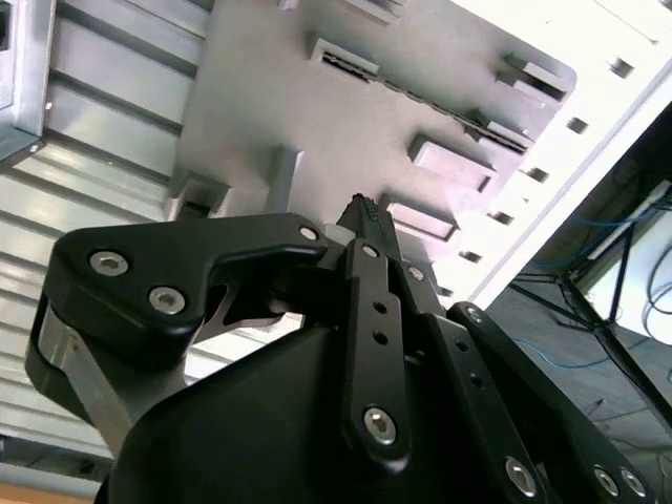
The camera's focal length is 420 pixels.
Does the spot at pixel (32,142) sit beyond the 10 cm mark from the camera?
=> Yes
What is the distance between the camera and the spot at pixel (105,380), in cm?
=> Approximately 6.9 cm.
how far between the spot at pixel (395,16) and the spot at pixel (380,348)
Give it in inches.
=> 7.5 in or so.
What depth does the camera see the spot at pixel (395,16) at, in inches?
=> Roughly 8.3 in from the viewpoint.
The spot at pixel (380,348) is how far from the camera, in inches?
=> It's about 3.3 in away.
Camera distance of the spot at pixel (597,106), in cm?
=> About 26.9 cm.
